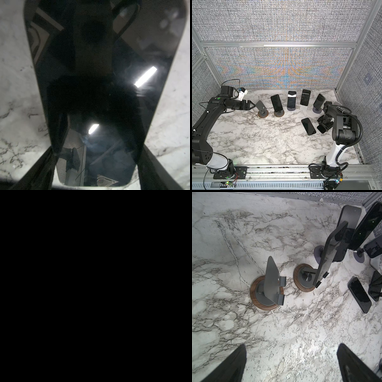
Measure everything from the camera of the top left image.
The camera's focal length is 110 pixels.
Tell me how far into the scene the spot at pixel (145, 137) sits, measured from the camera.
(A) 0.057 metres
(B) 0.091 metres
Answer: (B) 0.091 metres
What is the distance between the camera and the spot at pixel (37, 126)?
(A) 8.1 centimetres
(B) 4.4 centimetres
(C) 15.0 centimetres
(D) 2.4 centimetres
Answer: (A) 8.1 centimetres
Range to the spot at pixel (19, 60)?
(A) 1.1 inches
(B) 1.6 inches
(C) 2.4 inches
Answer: (C) 2.4 inches
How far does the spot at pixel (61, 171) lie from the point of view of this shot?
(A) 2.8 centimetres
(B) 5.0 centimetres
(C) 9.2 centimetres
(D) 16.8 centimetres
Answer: (C) 9.2 centimetres
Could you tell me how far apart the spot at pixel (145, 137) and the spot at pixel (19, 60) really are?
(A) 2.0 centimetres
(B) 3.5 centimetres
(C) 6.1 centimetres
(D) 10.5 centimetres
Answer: (D) 10.5 centimetres
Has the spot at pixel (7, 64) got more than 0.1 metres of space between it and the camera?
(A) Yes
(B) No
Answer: (B) No
